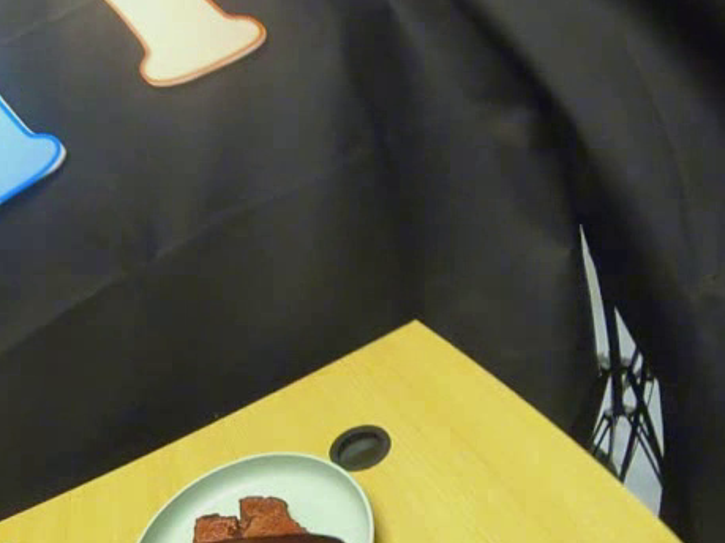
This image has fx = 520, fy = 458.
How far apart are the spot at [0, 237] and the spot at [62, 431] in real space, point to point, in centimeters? My estimate is 29.5 cm.
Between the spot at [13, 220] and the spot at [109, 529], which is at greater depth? The spot at [13, 220] is further.
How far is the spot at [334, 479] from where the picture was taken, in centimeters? It's about 38.1 cm away.
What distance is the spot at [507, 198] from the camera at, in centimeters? 65.2 cm from the camera.
